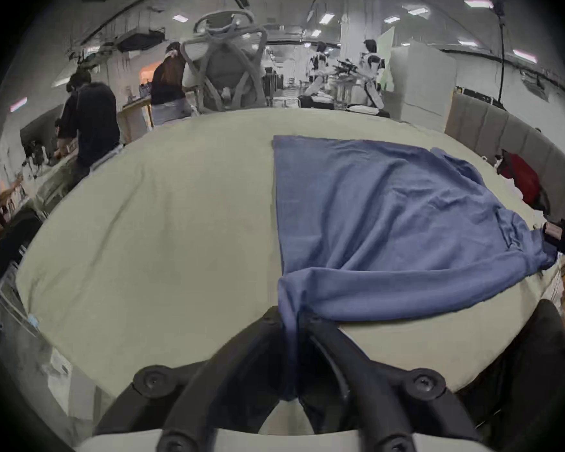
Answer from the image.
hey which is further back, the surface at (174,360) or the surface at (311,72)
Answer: the surface at (311,72)
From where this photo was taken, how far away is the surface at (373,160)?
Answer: 325 mm
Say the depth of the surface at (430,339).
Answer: 105 mm
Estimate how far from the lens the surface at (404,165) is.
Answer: 322 mm
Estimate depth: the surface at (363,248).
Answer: 173 mm
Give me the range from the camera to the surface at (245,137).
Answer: 462 mm
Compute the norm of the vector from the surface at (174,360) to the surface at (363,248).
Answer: 199 mm
